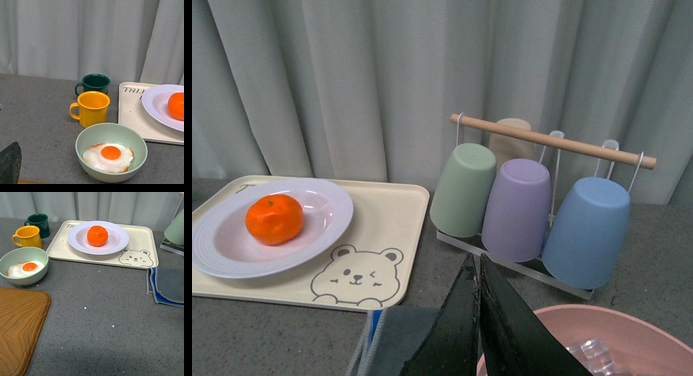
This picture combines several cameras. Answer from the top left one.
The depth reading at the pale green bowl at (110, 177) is 38 cm.
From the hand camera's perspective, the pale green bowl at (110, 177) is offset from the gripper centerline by 22 cm down.
